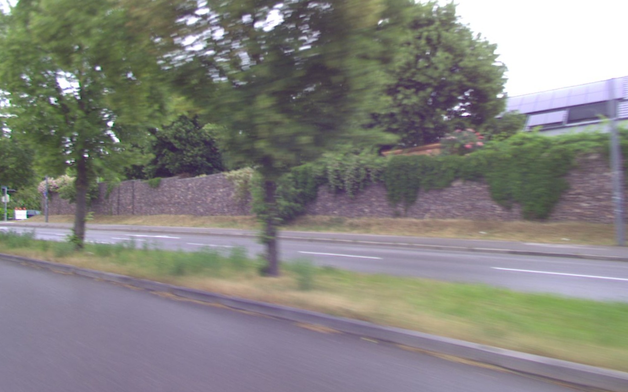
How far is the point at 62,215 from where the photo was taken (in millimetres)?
44397

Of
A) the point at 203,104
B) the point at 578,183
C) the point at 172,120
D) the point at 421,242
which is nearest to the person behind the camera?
the point at 203,104

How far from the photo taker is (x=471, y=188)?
20315 mm

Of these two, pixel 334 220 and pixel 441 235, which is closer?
pixel 441 235

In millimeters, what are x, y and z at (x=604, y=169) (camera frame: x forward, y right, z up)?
(17005, 10828, 948)

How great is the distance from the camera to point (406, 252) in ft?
46.8

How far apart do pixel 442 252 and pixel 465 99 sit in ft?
39.3

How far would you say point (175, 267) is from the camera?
379 inches

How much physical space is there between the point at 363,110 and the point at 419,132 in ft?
53.2

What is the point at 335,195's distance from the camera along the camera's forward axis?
25.1m

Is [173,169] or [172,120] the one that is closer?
[172,120]

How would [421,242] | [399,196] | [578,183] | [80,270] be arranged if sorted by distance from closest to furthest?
[80,270] → [421,242] → [578,183] → [399,196]

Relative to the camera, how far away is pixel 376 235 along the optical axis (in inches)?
810

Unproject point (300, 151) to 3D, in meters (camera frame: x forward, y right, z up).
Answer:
(7.07, -0.20, 0.66)

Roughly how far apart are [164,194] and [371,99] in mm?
30949

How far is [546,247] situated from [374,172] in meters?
10.3

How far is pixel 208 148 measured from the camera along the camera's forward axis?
3737 centimetres

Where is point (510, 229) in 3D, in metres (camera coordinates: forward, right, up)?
(18.48, 7.94, -1.31)

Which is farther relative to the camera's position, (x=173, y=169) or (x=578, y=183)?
(x=173, y=169)

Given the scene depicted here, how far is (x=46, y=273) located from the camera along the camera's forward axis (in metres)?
10.5

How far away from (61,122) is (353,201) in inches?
598

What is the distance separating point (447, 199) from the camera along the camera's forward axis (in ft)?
69.1

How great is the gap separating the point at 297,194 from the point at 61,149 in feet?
48.5
